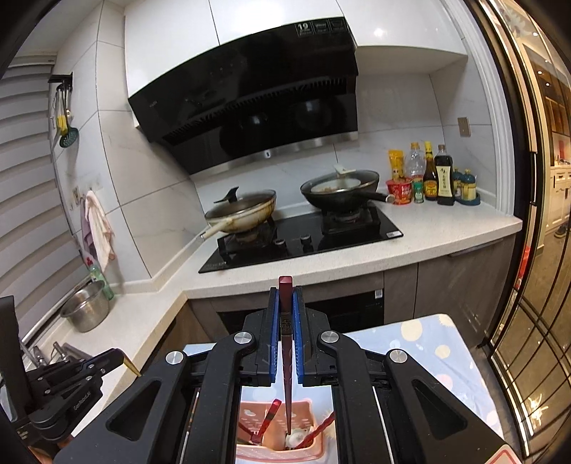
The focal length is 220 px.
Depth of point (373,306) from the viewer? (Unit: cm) It's roughly 68.0 cm from the lens.
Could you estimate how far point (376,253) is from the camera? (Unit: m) Looks like 0.623 m.
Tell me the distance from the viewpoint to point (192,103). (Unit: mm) Around 671 mm.
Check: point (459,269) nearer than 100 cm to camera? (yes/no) yes
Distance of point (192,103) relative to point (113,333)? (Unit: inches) It comes to 34.5 in.
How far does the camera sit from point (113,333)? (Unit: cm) Its depth is about 52.0 cm.
